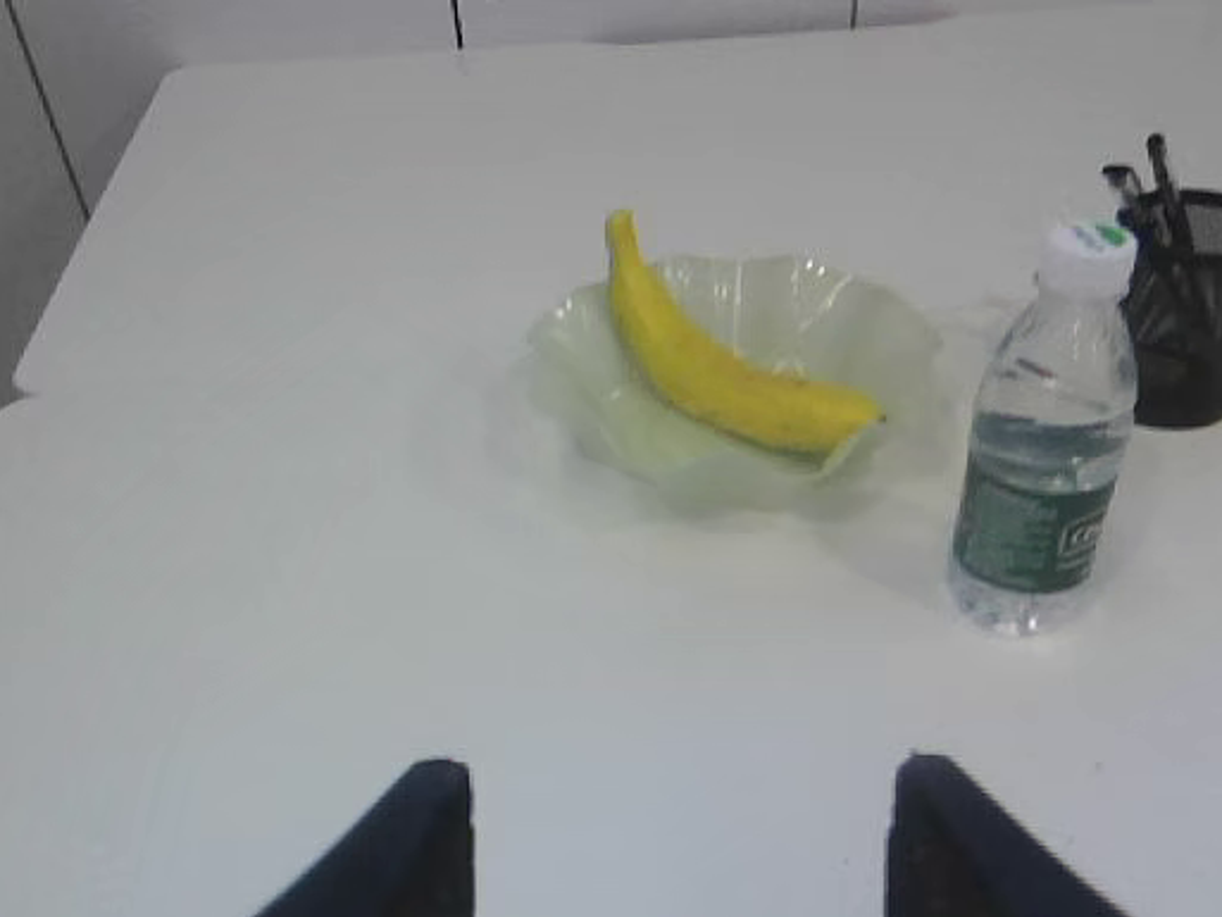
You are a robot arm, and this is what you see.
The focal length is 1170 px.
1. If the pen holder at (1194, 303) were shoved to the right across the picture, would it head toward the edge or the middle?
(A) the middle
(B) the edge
B
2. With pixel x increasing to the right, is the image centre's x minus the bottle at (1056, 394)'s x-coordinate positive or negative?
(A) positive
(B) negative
B
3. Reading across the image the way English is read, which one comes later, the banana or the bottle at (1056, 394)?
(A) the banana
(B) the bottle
B
